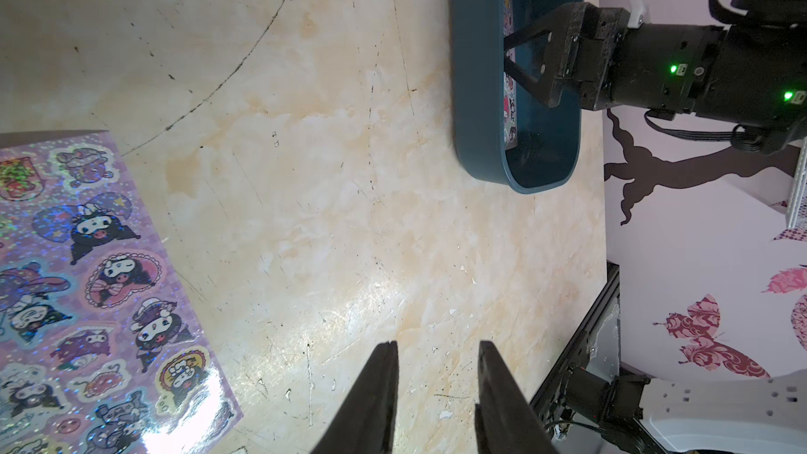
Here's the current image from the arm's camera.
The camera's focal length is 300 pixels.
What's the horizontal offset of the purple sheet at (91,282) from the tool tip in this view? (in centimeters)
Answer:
left by 15.6 cm
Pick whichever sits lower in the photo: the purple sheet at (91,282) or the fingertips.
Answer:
the fingertips
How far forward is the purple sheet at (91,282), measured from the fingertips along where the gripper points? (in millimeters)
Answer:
roughly 43 mm
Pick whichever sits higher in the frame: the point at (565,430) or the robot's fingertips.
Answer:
the robot's fingertips
